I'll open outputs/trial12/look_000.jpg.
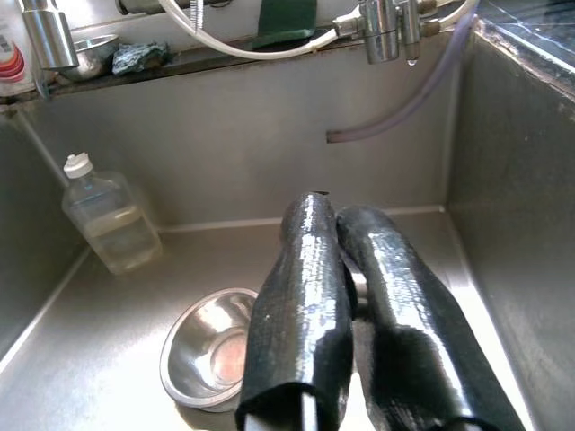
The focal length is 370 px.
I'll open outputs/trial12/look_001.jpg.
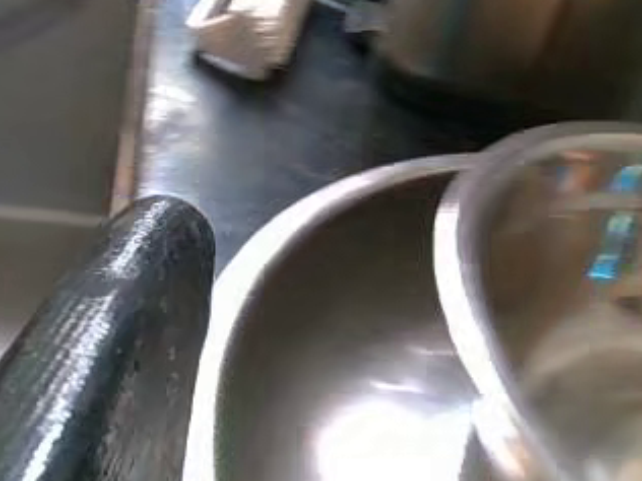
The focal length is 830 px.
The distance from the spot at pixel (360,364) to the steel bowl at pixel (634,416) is 6.6cm.
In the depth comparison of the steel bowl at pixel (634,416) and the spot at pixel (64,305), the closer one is the spot at pixel (64,305).
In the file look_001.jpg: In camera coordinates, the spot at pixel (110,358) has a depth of 6.6cm.
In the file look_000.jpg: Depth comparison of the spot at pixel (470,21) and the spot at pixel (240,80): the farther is the spot at pixel (240,80).
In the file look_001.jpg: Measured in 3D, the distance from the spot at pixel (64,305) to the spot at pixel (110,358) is 0.8cm.
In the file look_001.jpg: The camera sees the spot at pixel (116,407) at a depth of 6.4cm.
